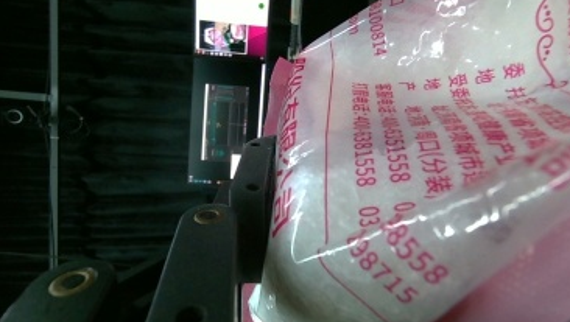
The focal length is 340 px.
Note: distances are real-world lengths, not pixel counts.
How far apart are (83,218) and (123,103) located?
3.626 ft

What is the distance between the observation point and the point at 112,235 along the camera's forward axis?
310.8cm

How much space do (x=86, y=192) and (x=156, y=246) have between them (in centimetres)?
77.3

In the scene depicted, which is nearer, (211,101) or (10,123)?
(211,101)

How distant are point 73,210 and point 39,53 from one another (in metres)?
1.349

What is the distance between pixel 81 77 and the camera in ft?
9.475

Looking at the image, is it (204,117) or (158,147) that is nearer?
(204,117)

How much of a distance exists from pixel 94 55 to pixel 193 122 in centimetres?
131.1

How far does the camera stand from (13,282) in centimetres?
315.5

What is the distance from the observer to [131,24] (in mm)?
2836

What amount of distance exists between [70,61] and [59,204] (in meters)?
1.244

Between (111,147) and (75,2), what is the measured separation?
3.923 ft

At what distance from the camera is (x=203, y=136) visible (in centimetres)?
226.2

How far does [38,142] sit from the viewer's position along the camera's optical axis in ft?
9.681

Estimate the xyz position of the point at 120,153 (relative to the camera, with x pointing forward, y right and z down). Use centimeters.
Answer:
(298.8, -142.1, -6.7)

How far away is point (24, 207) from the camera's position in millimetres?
3037

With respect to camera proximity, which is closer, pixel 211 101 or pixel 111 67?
pixel 211 101

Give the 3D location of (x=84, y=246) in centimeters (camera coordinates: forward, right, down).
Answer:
(312.2, -181.5, 78.0)

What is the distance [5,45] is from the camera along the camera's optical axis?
2.834 meters

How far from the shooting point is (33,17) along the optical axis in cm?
281.1

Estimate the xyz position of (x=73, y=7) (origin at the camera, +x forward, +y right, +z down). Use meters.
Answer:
(2.813, -1.709, -1.252)
